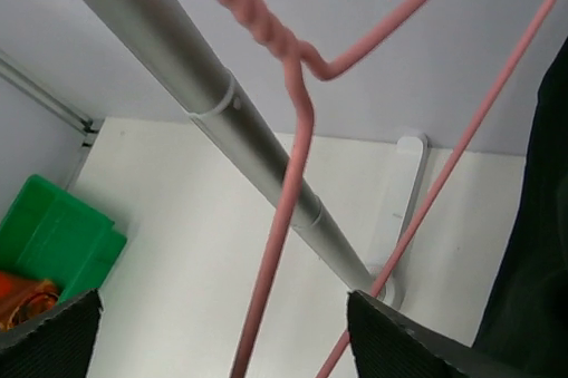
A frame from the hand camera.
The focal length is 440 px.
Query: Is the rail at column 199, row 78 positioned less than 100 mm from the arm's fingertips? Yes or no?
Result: Yes.
